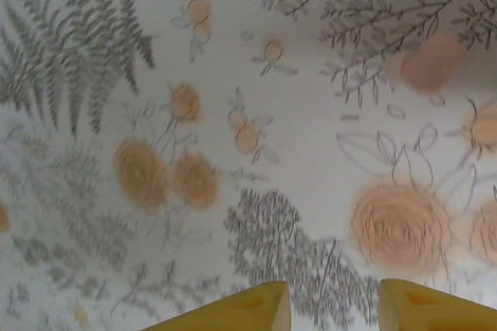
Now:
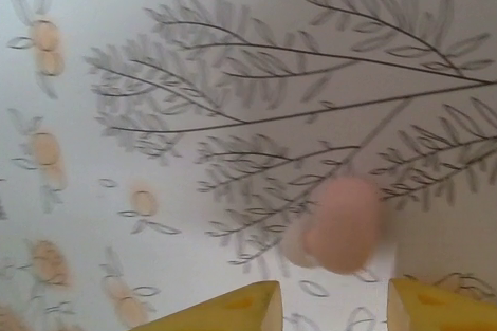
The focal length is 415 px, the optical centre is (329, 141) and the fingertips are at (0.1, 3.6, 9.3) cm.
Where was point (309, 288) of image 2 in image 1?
[393, 112]
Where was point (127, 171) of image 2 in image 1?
[264, 26]
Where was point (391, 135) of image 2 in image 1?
out of view
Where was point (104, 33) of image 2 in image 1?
out of view
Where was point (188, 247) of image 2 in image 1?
[303, 84]
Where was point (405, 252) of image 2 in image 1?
[469, 80]
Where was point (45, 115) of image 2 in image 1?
out of view
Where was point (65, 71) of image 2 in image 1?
out of view
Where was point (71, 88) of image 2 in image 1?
out of view
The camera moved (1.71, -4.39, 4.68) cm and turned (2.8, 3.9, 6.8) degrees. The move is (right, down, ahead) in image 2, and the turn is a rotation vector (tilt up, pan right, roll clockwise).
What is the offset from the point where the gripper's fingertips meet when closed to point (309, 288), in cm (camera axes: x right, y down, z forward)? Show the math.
Match in image 1: (393, 112)
Lens distortion: small
Without the rotation = (393, 112) rotated by (-2.8, -3.9, -6.8) degrees = (362, 127)
Disparity in y = 127 − 288 = -161 px
Pixels from centre = 127 − 141 = -14 px
Depth = (focal length × move down − pixels from centre × move ahead) / disparity = (415 × (-4.39) − (-14) × 4.68) / (-161) = (-1821.85 − (-65.52)) / (-161) = -1756.33 / (-161) = 10.9 cm
Right of the camera = (x − centre x) × depth / focal length = (309 − 329) × 10.9 / 415 = -0.5 cm
Down from the camera = (y − centre y) × depth / focal length = (288 − 141) × 10.9 / 415 = 3.9 cm
Offset = (right, down, depth) − fingertips = (-0.5, 3.9, 10.9) − (0.1, 3.6, 9.3) = (-0.6, 0.3, 1.6) cm
Is that point where the fingertips would close? maybe
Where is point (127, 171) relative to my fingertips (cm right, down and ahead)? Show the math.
Match in image 1: (264, 26)
Lens distortion: small
Without the rotation = (264, 26) rotated by (-2.8, -3.9, -6.8) degrees = (224, 56)
Disparity in y = 56 − 171 = -115 px
Pixels from centre = 56 − 141 = -85 px
Depth = (focal length × move down − pixels from centre × move ahead) / disparity = (415 × (-4.39) − (-85) × 4.68) / (-115) = (-1821.85 − (-397.8)) / (-115) = -1424.05 / (-115) = 12.4 cm
Right of the camera = (x − centre x) × depth / focal length = (127 − 329) × 12.4 / 415 = -6.0 cm
Down from the camera = (y − centre y) × depth / focal length = (171 − 141) × 12.4 / 415 = 0.9 cm
Offset = (right, down, depth) − fingertips = (-6.0, 0.9, 12.4) − (0.1, 3.6, 9.3) = (-6.1, -2.7, 3.1) cm
Is that point where the fingertips would close? no
